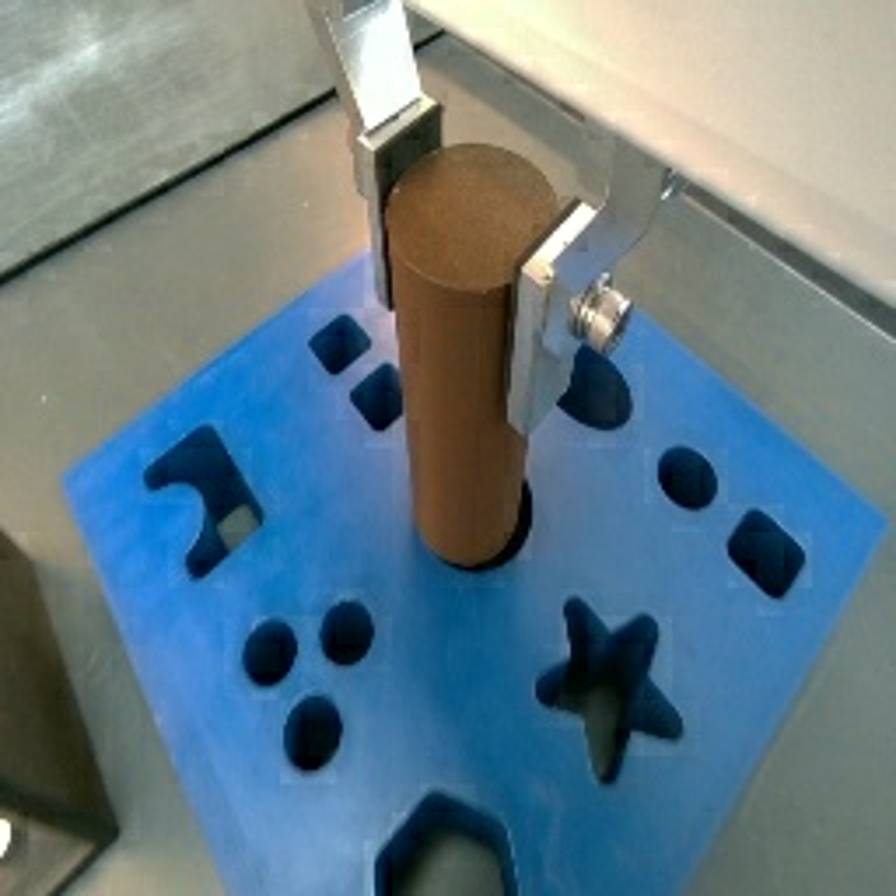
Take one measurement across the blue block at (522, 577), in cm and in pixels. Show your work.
True span ≈ 26.9 cm
Opposite edges: (103, 577), (859, 577)
Span in the image = 859 − 103 = 756 px
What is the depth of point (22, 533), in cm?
26.5
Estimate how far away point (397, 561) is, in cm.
19.7
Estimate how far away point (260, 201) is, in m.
0.378
